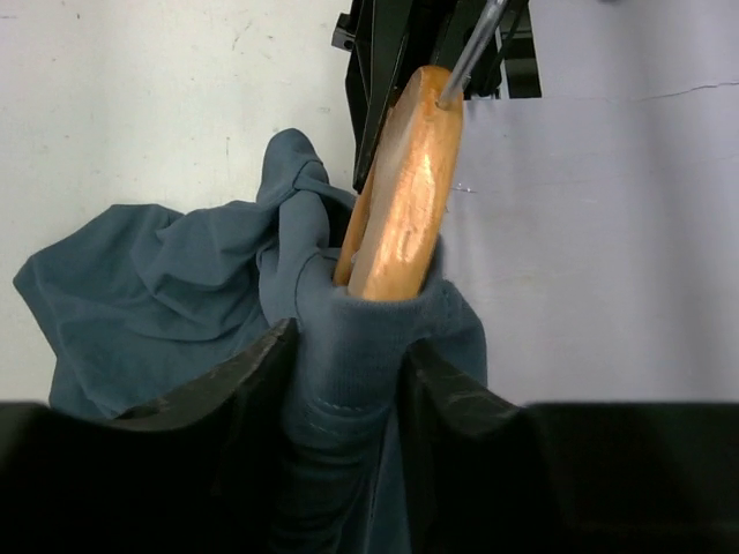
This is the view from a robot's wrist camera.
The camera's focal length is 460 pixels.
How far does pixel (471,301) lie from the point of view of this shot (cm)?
44.1
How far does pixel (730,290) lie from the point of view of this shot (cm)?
45.4
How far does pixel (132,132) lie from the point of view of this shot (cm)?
44.7
